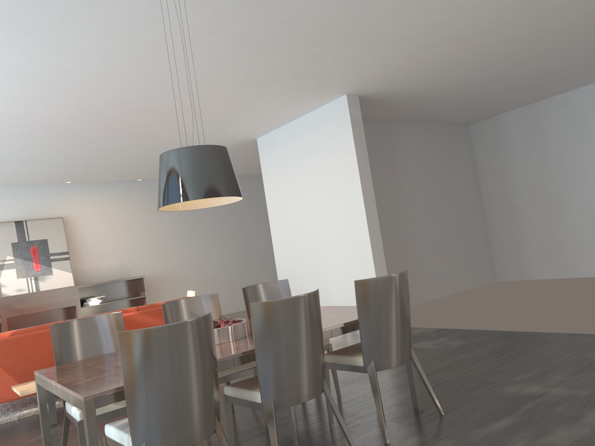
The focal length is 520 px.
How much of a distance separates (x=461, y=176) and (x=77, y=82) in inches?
283

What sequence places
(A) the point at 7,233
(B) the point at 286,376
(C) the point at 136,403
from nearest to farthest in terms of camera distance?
(C) the point at 136,403 → (B) the point at 286,376 → (A) the point at 7,233

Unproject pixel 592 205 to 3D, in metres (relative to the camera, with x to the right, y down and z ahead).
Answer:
(4.90, -0.21, 8.56)

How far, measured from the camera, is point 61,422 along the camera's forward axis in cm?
462

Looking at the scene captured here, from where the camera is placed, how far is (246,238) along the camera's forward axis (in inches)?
484

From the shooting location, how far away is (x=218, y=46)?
15.4 feet

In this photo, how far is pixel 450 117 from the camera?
9.27 meters

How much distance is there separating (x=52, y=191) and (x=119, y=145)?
3051 mm

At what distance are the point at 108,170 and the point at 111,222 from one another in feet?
4.94

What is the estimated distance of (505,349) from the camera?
479 cm

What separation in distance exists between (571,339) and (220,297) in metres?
8.15

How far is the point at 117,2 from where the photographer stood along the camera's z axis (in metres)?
3.68

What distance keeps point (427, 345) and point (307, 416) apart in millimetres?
2143

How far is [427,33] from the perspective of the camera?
5172 mm

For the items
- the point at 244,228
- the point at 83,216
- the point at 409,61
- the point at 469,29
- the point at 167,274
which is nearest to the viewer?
the point at 469,29

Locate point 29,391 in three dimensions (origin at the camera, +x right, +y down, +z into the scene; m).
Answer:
(-2.32, 1.49, 4.46)

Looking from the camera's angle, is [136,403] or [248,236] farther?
[248,236]

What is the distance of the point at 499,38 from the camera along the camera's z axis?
18.4 feet

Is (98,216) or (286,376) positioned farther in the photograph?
(98,216)

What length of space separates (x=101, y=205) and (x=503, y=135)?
313 inches

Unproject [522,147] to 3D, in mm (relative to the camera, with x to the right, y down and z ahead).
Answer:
(4118, -1305, 9424)

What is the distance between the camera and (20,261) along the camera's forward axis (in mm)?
9156

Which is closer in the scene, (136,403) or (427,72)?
(136,403)
